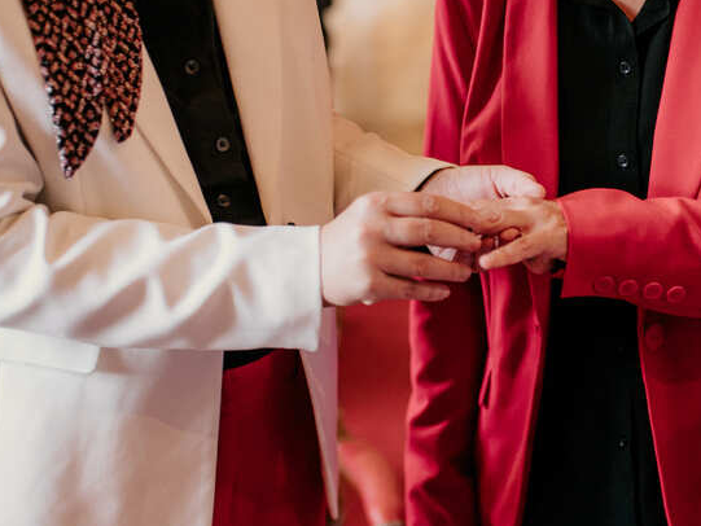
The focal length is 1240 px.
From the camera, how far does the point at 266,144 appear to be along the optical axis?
1270 mm

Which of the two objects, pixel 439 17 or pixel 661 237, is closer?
pixel 661 237

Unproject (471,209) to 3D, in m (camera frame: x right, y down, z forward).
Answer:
(0.11, -0.05, 1.16)

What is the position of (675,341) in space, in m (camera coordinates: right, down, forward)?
(0.35, 0.08, 1.31)

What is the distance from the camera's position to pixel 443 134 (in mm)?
1448

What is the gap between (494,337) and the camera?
140cm

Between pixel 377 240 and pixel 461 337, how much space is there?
410mm

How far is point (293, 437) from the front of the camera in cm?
140

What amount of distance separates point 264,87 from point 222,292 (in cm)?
27

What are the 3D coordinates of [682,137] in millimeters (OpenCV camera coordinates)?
(346, -130, 1264)

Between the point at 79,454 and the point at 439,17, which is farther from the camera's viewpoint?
the point at 439,17

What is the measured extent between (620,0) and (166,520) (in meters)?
0.73

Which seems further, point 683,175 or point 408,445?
point 408,445

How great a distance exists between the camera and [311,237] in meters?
1.11

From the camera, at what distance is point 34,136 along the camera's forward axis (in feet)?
3.77

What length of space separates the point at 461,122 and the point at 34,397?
0.55m

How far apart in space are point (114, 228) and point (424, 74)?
881 centimetres

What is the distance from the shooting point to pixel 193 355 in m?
1.24

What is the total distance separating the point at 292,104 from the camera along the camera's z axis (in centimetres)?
132

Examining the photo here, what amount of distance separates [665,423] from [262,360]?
43 cm

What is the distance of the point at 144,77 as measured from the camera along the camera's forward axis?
119cm
